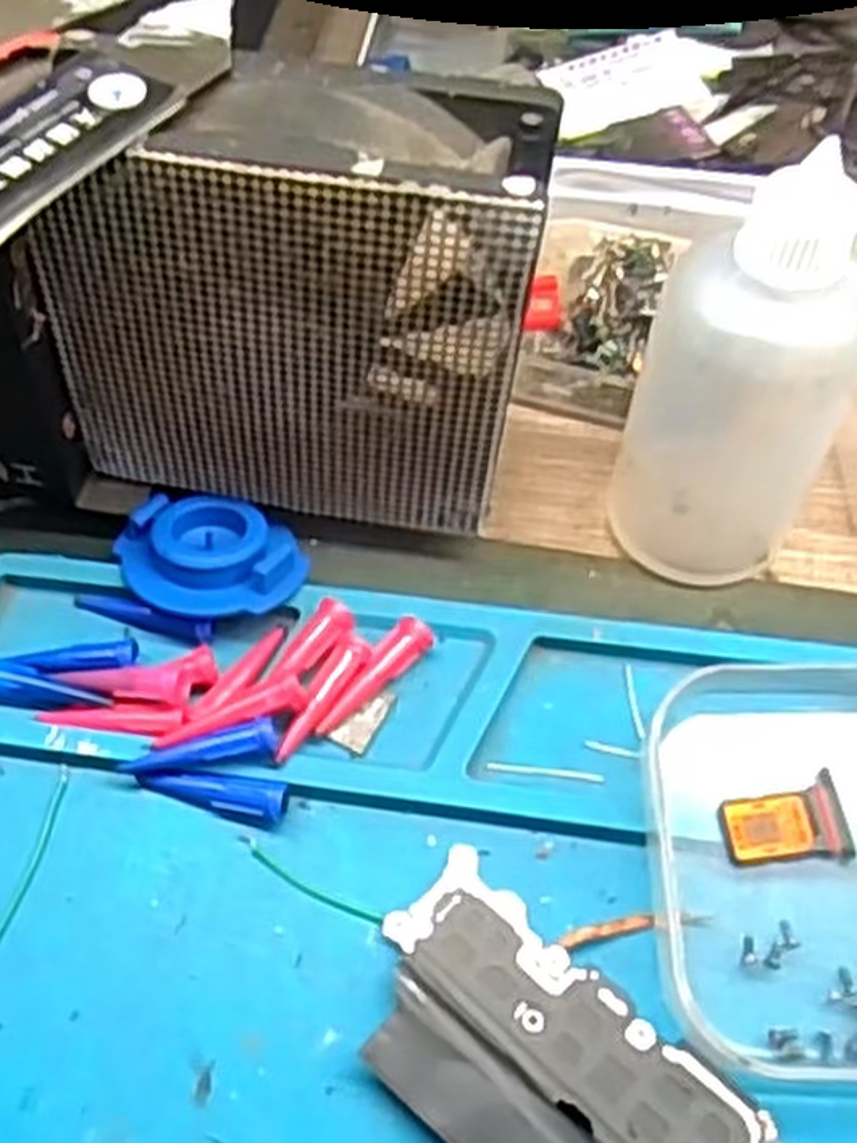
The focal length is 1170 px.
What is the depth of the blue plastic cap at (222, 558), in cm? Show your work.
Endpoints: (115, 545), (307, 573)
Real size ≈ 3.7 cm
Apparent size = √((307 − 115)² + (573 − 545)²) = 194 px
Depth = focal length × real size / apparent size = 1170 × 3.7 / 194 = 22.3 cm
